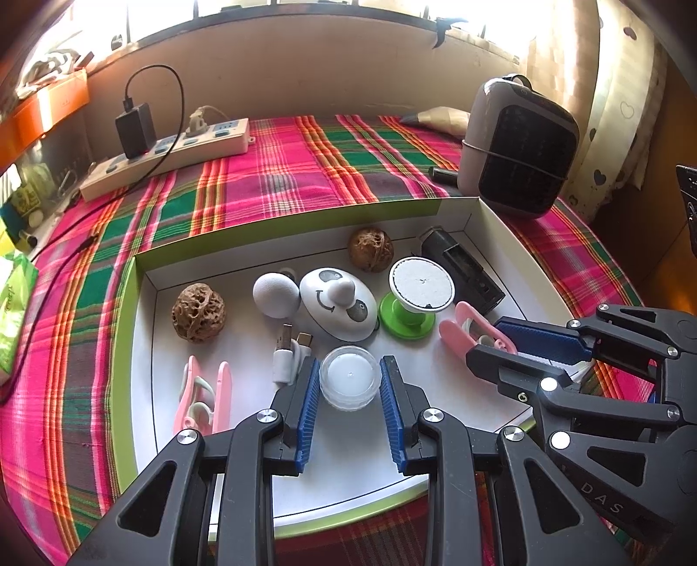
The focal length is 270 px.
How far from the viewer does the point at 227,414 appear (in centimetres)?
10.2

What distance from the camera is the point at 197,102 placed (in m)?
0.325

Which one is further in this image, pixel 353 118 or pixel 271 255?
pixel 353 118

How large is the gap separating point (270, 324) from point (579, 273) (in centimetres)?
29.0

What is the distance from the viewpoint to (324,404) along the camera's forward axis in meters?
0.120

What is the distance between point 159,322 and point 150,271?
3.2cm

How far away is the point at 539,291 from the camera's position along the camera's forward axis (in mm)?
143

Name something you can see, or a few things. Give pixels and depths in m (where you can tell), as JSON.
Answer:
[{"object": "green stand", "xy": [405, 316]}, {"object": "boxy black gadget", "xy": [462, 266], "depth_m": 0.151}, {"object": "small clear plastic jar", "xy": [349, 377]}, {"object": "round white ball", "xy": [275, 294], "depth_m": 0.129}, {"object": "white tray", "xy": [488, 227], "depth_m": 0.175}, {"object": "white cable plug", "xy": [288, 353]}]

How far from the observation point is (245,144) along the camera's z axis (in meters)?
0.264

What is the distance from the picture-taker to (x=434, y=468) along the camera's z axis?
0.203ft

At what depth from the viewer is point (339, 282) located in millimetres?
127

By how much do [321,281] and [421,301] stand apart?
5.0 cm

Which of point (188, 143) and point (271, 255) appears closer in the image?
point (271, 255)

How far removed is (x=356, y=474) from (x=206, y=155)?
33.3 centimetres

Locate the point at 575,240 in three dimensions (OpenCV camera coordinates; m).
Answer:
(0.279, -0.069, 0.238)

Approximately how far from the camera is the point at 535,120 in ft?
0.486

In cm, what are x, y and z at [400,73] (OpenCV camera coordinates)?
(9.9, -42.2, 37.1)

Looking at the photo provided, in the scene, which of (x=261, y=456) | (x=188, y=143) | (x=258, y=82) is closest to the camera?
(x=261, y=456)
